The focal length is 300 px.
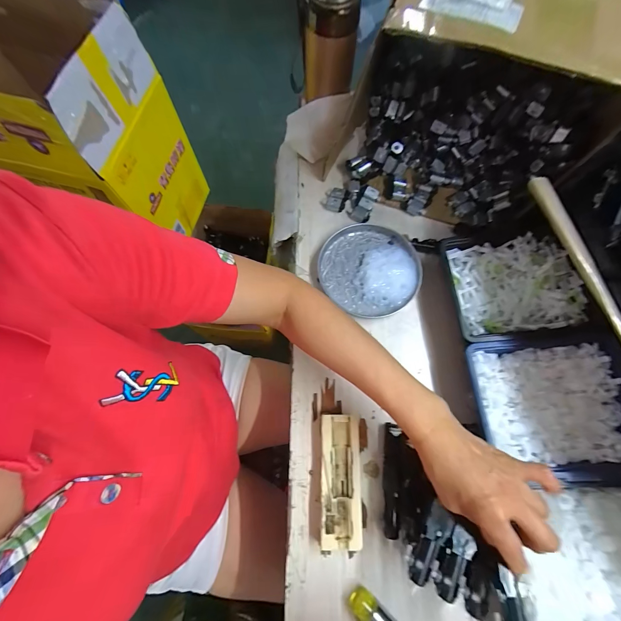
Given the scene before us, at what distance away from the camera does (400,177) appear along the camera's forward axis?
1.585 ft

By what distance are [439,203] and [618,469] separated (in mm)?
388

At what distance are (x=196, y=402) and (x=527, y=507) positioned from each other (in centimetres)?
30.8

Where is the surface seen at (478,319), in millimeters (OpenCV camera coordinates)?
(218, 12, 386)

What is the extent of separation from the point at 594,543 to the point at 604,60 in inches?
17.92

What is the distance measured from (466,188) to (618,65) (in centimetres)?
22.2

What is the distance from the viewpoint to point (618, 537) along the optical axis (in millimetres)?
302

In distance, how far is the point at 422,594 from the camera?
327 millimetres

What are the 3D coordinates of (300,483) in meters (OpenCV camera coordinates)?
(-0.012, 0.209, 0.363)

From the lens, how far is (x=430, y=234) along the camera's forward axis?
47.7 centimetres

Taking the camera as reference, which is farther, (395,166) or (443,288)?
(395,166)

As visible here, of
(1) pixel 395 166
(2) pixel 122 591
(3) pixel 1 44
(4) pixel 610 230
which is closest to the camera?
(2) pixel 122 591

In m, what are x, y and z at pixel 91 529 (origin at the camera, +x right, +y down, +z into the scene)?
(-0.150, 0.150, 0.205)

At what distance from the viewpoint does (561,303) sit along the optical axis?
13.95 inches

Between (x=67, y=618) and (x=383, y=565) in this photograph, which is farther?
(x=383, y=565)

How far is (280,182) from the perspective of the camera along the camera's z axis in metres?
0.508

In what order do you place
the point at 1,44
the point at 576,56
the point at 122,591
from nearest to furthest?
1. the point at 122,591
2. the point at 576,56
3. the point at 1,44

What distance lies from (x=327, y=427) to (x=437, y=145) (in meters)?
0.461

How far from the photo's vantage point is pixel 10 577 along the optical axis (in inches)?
5.99

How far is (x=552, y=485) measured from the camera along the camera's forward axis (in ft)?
0.828

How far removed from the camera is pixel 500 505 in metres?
0.232

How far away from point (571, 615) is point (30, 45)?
1.086 meters

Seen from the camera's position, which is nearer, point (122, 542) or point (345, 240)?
point (122, 542)
